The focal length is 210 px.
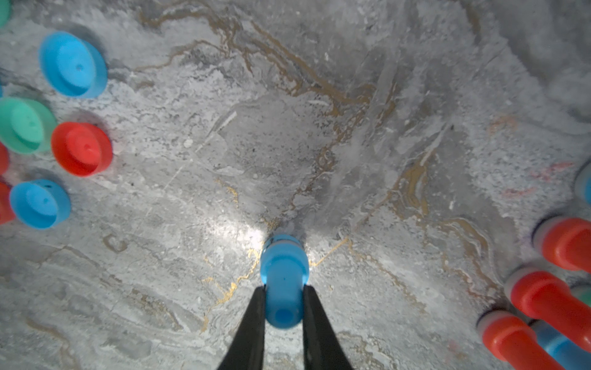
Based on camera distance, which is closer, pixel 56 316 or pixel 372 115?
pixel 372 115

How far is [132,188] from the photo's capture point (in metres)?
0.118

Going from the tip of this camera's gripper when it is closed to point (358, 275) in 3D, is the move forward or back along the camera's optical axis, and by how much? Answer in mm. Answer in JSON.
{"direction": "forward", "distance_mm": 33}

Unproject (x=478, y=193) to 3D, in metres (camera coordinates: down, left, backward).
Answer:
(0.007, -0.107, -0.114)

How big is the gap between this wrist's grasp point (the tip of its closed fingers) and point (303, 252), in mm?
22

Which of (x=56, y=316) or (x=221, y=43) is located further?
(x=56, y=316)

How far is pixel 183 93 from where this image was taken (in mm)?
105

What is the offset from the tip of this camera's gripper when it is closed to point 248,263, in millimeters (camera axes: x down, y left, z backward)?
(-3, 24, -33)

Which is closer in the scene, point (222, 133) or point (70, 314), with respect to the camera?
point (222, 133)

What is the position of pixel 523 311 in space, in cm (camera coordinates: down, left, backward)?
(7.1, -13.9, -12.1)

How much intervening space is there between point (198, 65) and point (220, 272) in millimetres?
110

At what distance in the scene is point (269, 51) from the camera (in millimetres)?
100

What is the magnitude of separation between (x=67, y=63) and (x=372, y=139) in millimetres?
157

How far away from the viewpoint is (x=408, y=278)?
0.129 m

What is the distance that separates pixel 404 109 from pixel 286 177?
6.9 cm

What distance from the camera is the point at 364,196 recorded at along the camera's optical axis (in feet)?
0.382

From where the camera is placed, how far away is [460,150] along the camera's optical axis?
0.109 meters

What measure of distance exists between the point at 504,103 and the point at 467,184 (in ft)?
0.132

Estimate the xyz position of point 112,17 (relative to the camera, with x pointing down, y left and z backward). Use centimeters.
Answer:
(-7.2, 8.2, -9.8)

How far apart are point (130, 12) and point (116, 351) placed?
0.201 m

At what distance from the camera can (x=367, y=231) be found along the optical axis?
12.1 cm

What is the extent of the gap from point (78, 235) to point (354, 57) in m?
0.183

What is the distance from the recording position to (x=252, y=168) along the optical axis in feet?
0.374

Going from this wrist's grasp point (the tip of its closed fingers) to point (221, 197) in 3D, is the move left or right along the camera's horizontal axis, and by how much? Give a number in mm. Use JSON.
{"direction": "left", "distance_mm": 38}

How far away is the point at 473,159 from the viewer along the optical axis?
11.0cm
